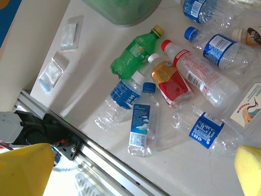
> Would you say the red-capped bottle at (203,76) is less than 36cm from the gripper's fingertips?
Yep.
